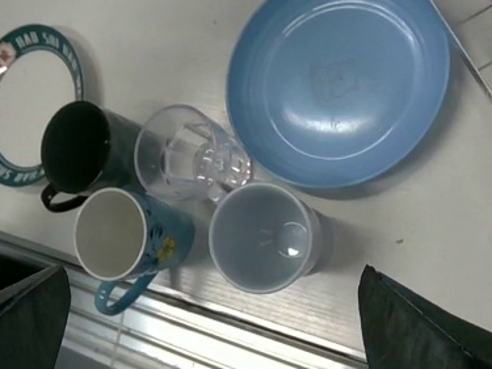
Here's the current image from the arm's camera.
In the image, the sideways direction toward the large light-blue plate seen at (340, 68) for the gripper is right.
Relative to the gripper's fingertips, the closer of the dark mug and the cup is the cup.
The way the dark mug must go, vertically in the frame, to land at the large light-blue plate seen at (340, 68) is up.
